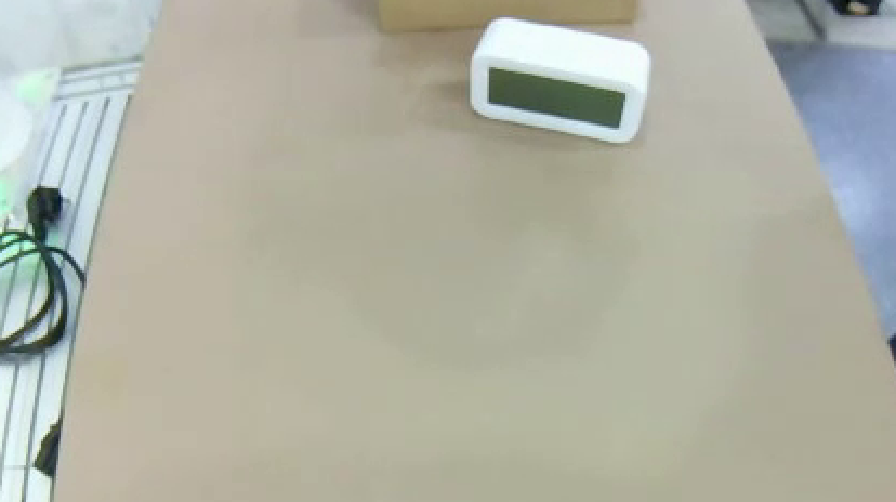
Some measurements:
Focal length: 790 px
Work out how long the bare clock at <559, 78> is. In cm, please. Answer: 13.5
